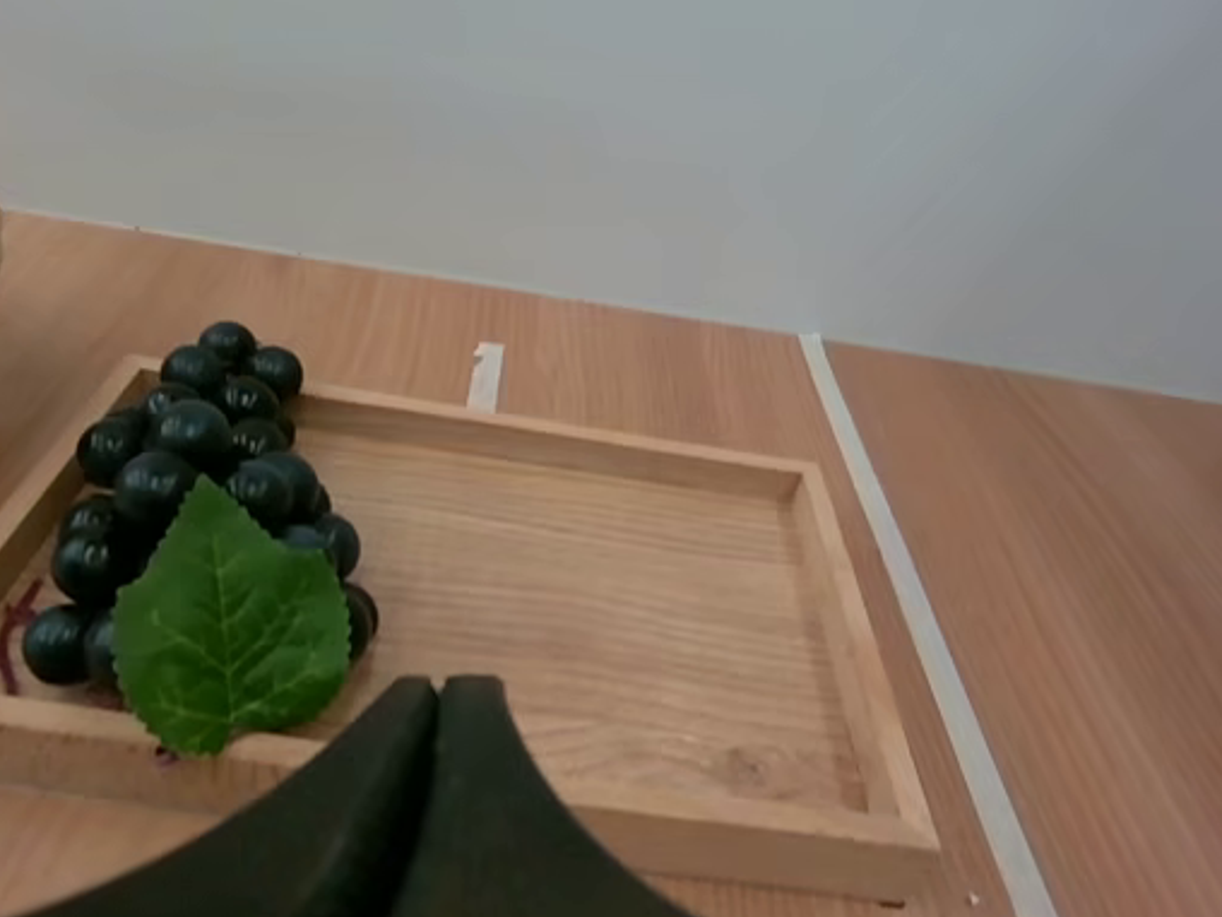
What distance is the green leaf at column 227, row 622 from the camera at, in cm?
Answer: 21.7 cm.
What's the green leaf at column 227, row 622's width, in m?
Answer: 0.053 m.
